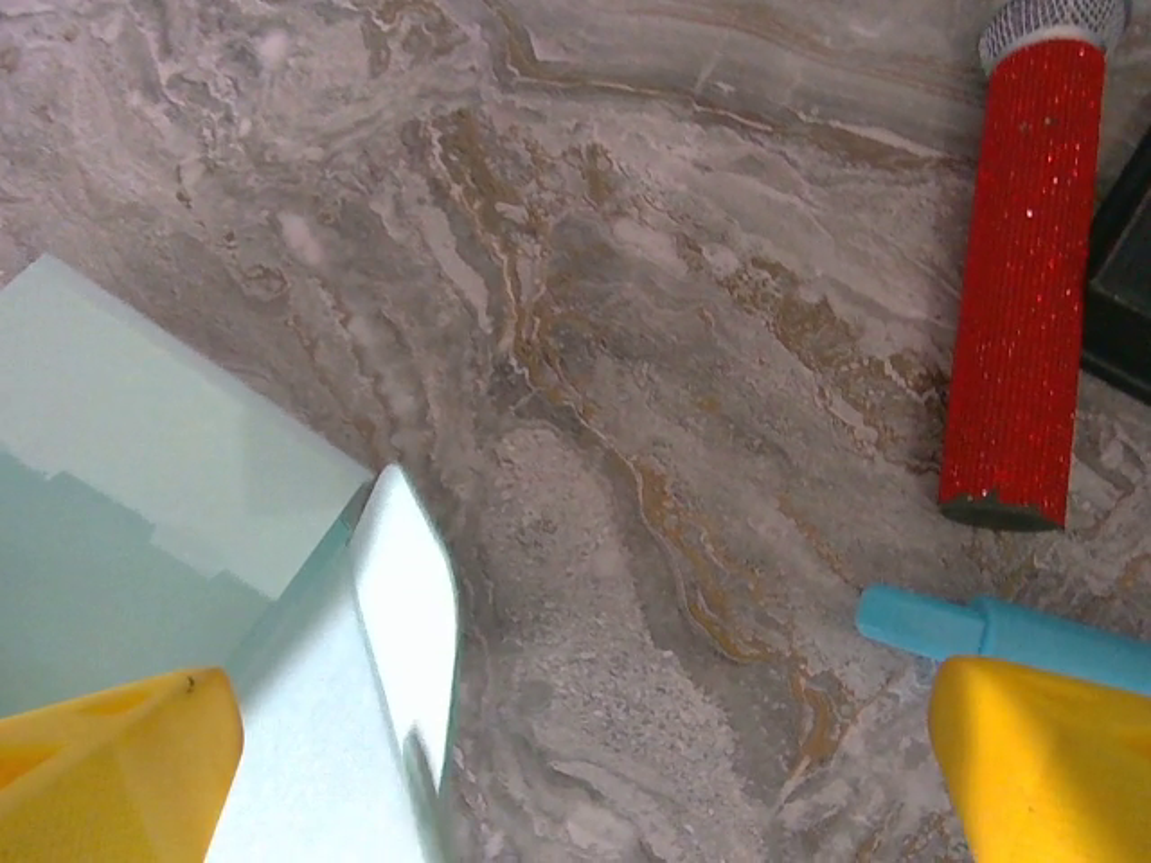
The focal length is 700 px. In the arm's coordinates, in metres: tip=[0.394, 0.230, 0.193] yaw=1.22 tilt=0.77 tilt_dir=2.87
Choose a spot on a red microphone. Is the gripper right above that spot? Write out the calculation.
Red microphone: pixel (1022, 270)
Spot straight below the gripper: (621, 678)
Offset right in the picture ~ 0.148 m
Offset up in the picture ~ 0.135 m
Picture right, in the arm's axes = (cos(yaw), sin(yaw)) = (cos(1.22), sin(1.22)) = (0.344, 0.939)
Picture up, in the arm's axes = (-sin(yaw), cos(yaw)) = (-0.939, 0.344)
Move = offset right * picture right + offset up * picture up = 0.148 * (0.344, 0.939) + 0.135 * (-0.939, 0.344) = (-0.076, 0.185) m
New position = tip + move = (0.394, 0.230) + (-0.076, 0.185) = (0.318, 0.415) m
Length of the move = sqrt((-0.076)**2 + 0.185**2) = 0.200 m
Lined up (within 0.02 m)? 0.200 >= 0.02, so no
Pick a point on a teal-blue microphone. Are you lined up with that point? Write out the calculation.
Teal-blue microphone: pixel (981, 626)
Spot straight below the gripper: (621, 678)
Offset right in the picture ~ 0.117 m
Offset up in the picture ~ 0.014 m
Picture right, in the arm's axes = (cos(yaw), sin(yaw)) = (cos(1.22), sin(1.22)) = (0.344, 0.939)
Picture up, in the arm's axes = (-sin(yaw), cos(yaw)) = (-0.939, 0.344)
Move = offset right * picture right + offset up * picture up = 0.117 * (0.344, 0.939) + 0.014 * (-0.939, 0.344) = (0.027, 0.115) m
New position = tip + move = (0.394, 0.230) + (0.027, 0.115) = (0.421, 0.345) m
Length of the move = sqrt(0.027**2 + 0.115**2) = 0.118 m
Lined up (within 0.02 m)? 0.118 >= 0.02, so no
